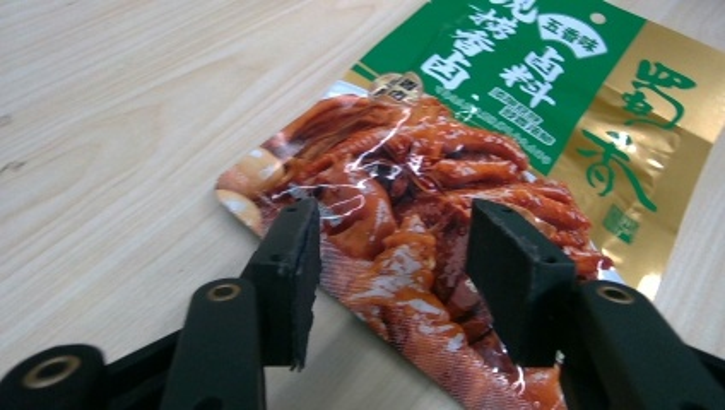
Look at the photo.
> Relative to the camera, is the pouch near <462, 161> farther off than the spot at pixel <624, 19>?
No.
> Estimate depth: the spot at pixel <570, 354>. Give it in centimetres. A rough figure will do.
About 7 centimeters.
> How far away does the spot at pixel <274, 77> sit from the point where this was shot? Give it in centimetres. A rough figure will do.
About 19 centimeters.
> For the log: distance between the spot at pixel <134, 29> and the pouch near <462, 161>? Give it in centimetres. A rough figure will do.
About 18 centimeters.
